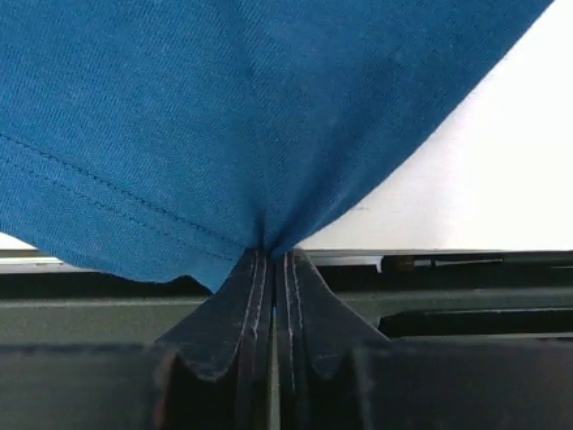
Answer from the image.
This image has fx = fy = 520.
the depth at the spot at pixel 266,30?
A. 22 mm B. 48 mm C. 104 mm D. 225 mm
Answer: C.
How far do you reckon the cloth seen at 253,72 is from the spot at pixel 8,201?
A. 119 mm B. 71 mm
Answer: B.
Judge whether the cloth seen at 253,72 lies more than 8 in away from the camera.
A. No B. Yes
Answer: A.
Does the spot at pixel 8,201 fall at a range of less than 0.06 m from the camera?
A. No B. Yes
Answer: A.
